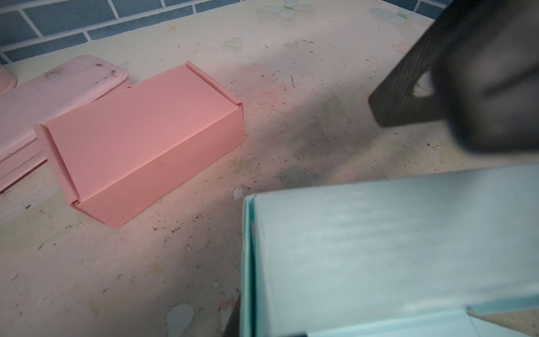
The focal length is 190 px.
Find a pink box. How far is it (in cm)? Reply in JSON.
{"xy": [124, 148], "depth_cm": 15.6}
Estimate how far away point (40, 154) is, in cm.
19.4
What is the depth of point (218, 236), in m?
0.162
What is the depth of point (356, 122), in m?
0.235
